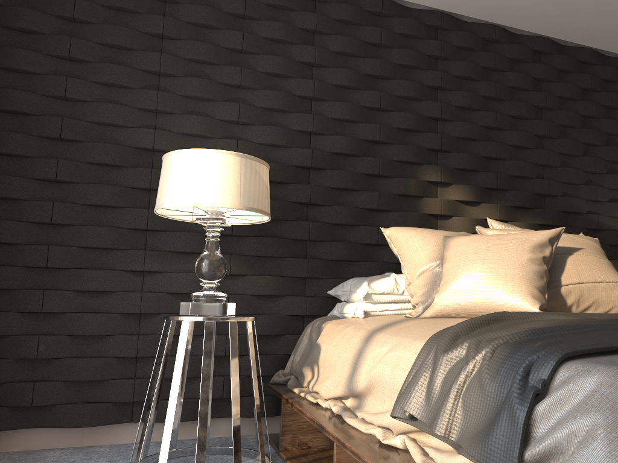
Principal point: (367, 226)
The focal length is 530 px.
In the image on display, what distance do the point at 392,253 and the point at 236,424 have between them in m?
1.37

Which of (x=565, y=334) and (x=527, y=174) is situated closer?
(x=565, y=334)

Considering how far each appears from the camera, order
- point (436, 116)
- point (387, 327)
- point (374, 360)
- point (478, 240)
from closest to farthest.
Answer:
1. point (374, 360)
2. point (387, 327)
3. point (478, 240)
4. point (436, 116)

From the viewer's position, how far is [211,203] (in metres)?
1.98

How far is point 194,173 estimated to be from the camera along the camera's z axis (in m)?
2.00

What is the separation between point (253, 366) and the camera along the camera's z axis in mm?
2056

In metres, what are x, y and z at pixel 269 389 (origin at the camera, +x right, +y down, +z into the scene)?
(-0.48, 0.80, 2.59)

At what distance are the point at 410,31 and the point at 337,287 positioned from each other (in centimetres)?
162

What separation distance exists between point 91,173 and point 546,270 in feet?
6.84

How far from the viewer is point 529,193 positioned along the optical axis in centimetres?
340

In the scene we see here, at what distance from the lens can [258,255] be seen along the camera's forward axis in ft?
8.92

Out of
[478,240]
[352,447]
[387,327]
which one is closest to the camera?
[352,447]

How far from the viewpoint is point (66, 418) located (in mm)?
2323

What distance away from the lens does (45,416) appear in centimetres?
232

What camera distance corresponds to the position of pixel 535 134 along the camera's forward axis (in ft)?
11.5

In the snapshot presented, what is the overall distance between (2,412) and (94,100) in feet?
4.73

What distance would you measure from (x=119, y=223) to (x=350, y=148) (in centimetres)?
125

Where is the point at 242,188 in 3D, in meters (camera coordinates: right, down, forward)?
(-0.48, -0.15, 2.05)

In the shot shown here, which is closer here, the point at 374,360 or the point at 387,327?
the point at 374,360

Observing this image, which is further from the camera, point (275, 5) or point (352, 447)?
point (275, 5)

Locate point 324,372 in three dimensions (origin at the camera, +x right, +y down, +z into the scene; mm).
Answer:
(-177, 611, 2209)

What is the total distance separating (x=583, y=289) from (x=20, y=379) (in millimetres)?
2411

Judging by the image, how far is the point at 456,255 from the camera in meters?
2.16
